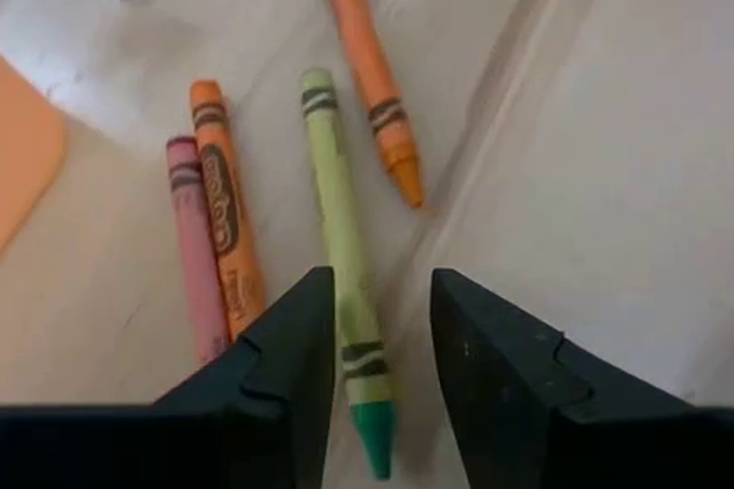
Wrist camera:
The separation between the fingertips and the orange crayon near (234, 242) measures 37 mm.
